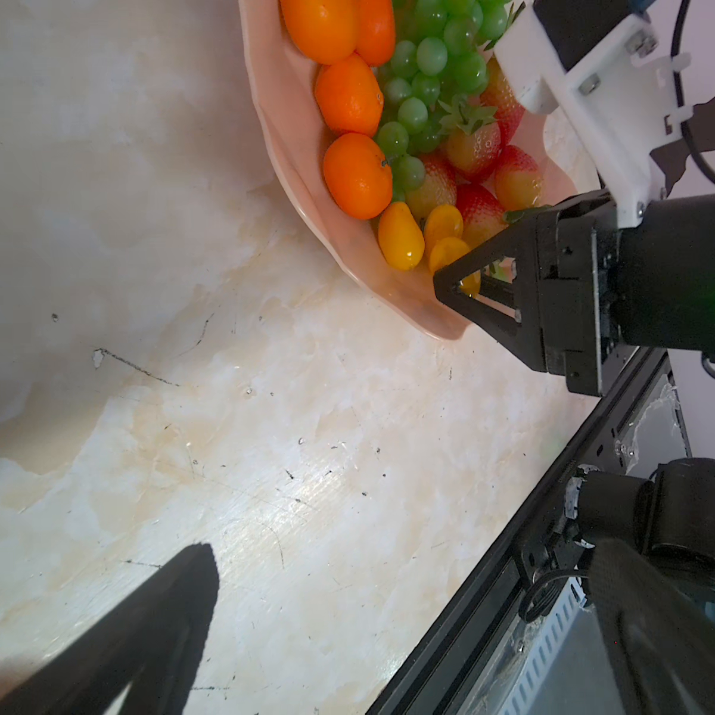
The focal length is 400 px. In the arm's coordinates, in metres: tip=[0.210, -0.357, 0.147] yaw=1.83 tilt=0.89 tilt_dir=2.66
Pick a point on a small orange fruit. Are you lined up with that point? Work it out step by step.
Small orange fruit: at (348, 95)
Where the gripper would land if lowered straight down: (226, 486)
Offset right in the image: about 0.040 m
Offset up in the image: about 0.190 m
Image right, in the arm's axes = (cos(yaw), sin(yaw)) = (cos(1.83), sin(1.83)) = (-0.256, 0.967)
Image up, in the arm's axes = (-sin(yaw), cos(yaw)) = (-0.967, -0.256)
Move = offset right * image right + offset up * image up = 0.040 * (-0.256, 0.967) + 0.190 * (-0.967, -0.256) = (-0.194, -0.010) m
Goal = tip + move = (0.210, -0.357) + (-0.194, -0.010) = (0.016, -0.367) m
Distance to move = sqrt((-0.194)^2 + (-0.010)^2) = 0.194 m
Lined up (within 0.02 m)? 0.194 >= 0.02, so no
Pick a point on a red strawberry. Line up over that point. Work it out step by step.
Red strawberry: at (515, 174)
Where the gripper would land if lowered straight down: (226, 486)
Offset right in the image: about 0.155 m
Offset up in the image: about 0.178 m
Image right, in the arm's axes = (cos(yaw), sin(yaw)) = (cos(1.83), sin(1.83)) = (-0.256, 0.967)
Image up, in the arm's axes = (-sin(yaw), cos(yaw)) = (-0.967, -0.256)
Move = offset right * image right + offset up * image up = 0.155 * (-0.256, 0.967) + 0.178 * (-0.967, -0.256) = (-0.212, 0.104) m
Goal = tip + move = (0.210, -0.357) + (-0.212, 0.104) = (-0.002, -0.253) m
Distance to move = sqrt((-0.212)^2 + 0.104^2) = 0.236 m
Lined up before moving (within 0.02 m)? 0.236 >= 0.02, so no
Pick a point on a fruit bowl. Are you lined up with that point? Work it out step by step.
Fruit bowl: at (281, 72)
Where the gripper would land if lowered straight down: (226, 486)
Offset right in the image: about 0.002 m
Offset up in the image: about 0.185 m
Image right, in the arm's axes = (cos(yaw), sin(yaw)) = (cos(1.83), sin(1.83)) = (-0.256, 0.967)
Image up, in the arm's axes = (-sin(yaw), cos(yaw)) = (-0.967, -0.256)
Move = offset right * image right + offset up * image up = 0.002 * (-0.256, 0.967) + 0.185 * (-0.967, -0.256) = (-0.179, -0.045) m
Goal = tip + move = (0.210, -0.357) + (-0.179, -0.045) = (0.031, -0.402) m
Distance to move = sqrt((-0.179)^2 + (-0.045)^2) = 0.185 m
Lined up (within 0.02 m)? 0.185 >= 0.02, so no
